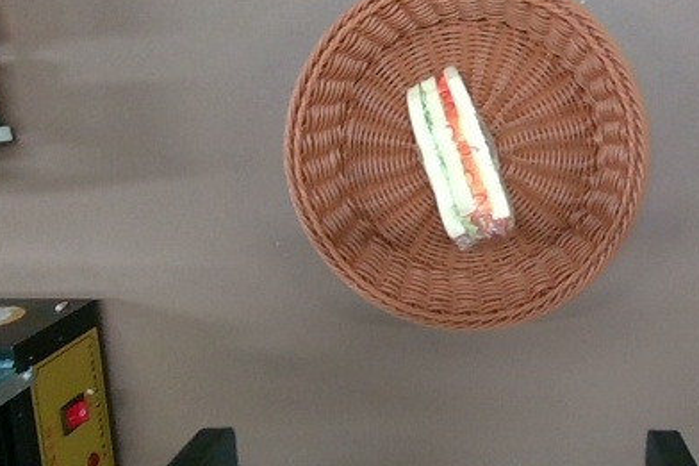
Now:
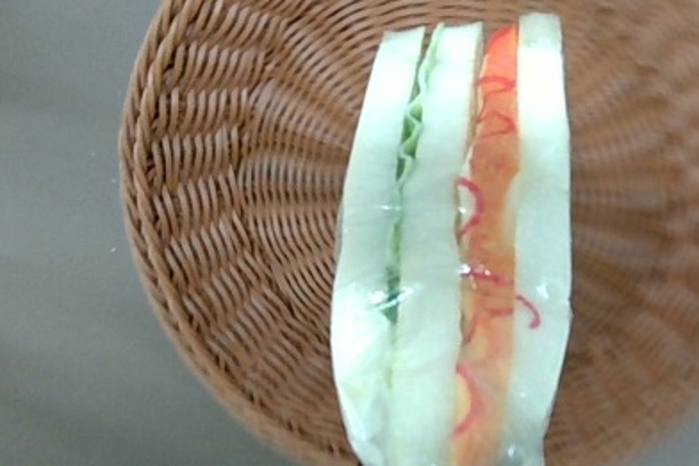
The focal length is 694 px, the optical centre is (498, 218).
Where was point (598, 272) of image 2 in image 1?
[560, 175]
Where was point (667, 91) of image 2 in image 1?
[569, 65]
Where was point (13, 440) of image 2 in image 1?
[242, 378]
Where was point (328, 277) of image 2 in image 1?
[410, 220]
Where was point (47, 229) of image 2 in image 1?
[237, 241]
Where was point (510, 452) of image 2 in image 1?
moved
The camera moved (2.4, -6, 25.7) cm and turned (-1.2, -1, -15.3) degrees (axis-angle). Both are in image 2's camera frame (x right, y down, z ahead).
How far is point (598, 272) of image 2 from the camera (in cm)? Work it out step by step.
In image 1: (560, 175)
Lens distortion: small
Without the rotation = (560, 175) rotated by (1.2, 1, 15.3) degrees = (583, 180)
Disparity in y = 180 − 272 = -92 px
Pixels from centre = 180 − 218 = -38 px
Depth = (focal length × move down − pixels from centre × move ahead) ÷ disparity = (694 × (-6) − (-38) × 25.7) ÷ (-92) = (-4164 − (-976.6)) ÷ (-92) = -3187.4 ÷ (-92) = 34.6 cm
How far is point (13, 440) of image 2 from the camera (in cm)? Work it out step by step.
In image 1: (242, 378)
Lens distortion: small
Without the rotation = (242, 378) rotated by (1.2, 1, 15.3) degrees = (226, 291)
Disparity in x = 226 − 13 = 213 px
Pixels from centre = 226 − 498 = -272 px
Depth = (focal length × move right − pixels from centre × move ahead) ÷ disparity = (694 × 2.4 − (-272) × 25.7) ÷ 213 = (1665.6 − (-6990.4)) ÷ 213 = 8656 ÷ 213 = 40.6 cm
